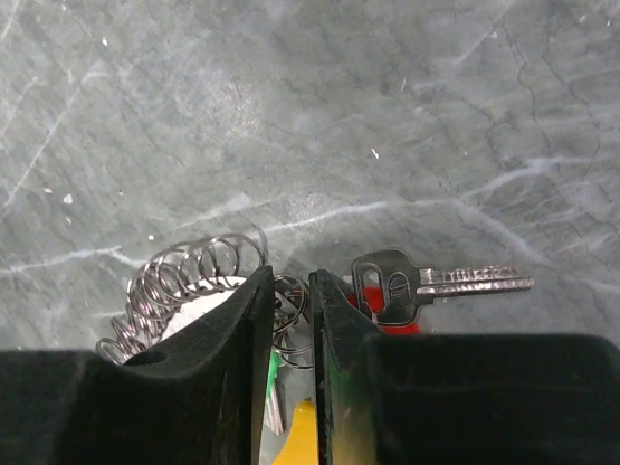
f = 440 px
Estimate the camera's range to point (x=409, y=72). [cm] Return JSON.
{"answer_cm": 12.6}

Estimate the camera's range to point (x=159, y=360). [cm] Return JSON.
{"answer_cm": 7.5}

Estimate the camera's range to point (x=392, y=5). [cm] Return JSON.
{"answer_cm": 12.4}

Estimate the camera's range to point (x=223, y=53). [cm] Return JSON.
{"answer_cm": 14.9}

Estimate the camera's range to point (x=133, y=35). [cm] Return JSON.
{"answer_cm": 16.2}

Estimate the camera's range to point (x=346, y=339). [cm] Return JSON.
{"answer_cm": 8.5}

